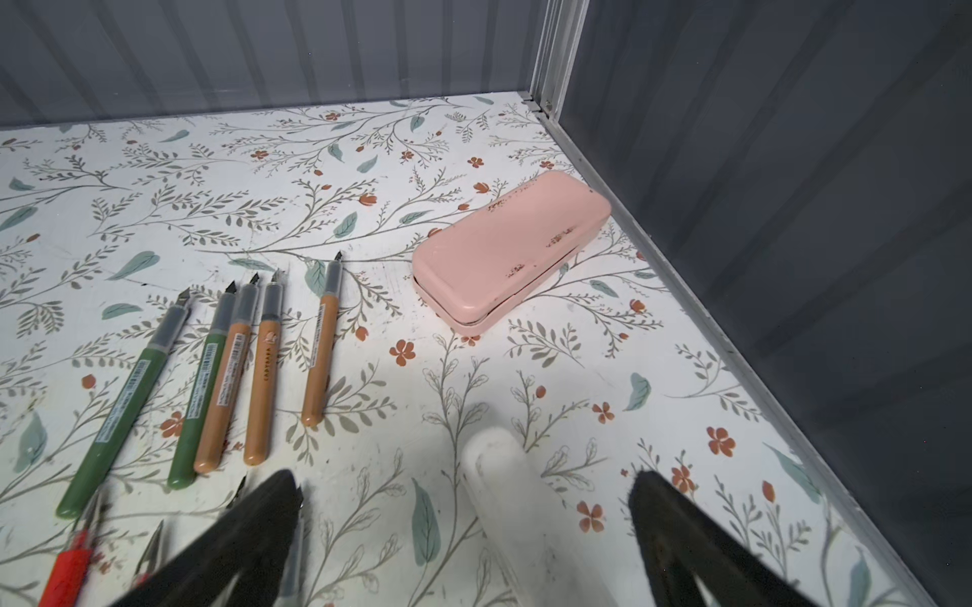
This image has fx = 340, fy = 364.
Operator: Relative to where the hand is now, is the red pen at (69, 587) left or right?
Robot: left
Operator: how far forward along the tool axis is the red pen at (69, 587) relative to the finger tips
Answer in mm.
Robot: approximately 13mm
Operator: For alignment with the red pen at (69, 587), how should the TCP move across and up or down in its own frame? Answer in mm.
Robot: left 170mm, then down 78mm
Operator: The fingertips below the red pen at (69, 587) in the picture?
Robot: no
